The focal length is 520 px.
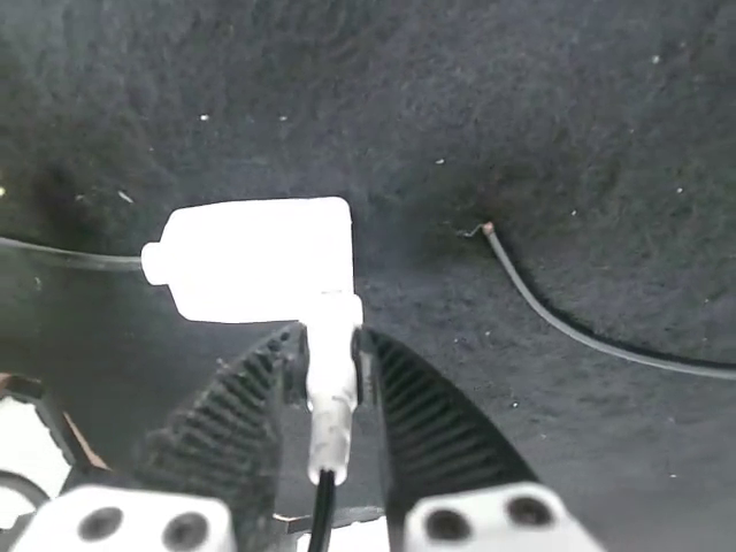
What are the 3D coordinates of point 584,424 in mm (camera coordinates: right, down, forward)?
(86, 60, 202)

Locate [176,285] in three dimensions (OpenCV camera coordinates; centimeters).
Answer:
(-5.0, 0.5, 14.3)

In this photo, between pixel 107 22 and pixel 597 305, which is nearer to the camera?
pixel 107 22

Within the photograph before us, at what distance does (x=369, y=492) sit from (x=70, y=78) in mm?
203

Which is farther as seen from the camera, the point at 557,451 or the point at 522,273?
the point at 557,451

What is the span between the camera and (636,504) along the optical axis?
243 millimetres

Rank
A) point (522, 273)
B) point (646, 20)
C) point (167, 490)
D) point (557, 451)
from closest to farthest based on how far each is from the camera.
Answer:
point (167, 490) → point (646, 20) → point (522, 273) → point (557, 451)

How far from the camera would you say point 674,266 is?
151 mm

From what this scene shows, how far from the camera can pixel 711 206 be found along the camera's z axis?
0.451 ft

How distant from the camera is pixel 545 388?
7.43 inches

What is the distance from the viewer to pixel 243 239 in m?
0.137

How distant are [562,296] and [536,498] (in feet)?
0.304

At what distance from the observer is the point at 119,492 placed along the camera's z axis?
78mm

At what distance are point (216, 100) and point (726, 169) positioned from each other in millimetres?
126

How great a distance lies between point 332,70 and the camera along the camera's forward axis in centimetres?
11.6

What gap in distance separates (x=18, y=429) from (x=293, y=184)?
157 mm

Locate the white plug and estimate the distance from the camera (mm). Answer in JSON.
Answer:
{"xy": [259, 263], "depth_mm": 138}

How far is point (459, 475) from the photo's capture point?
84 mm
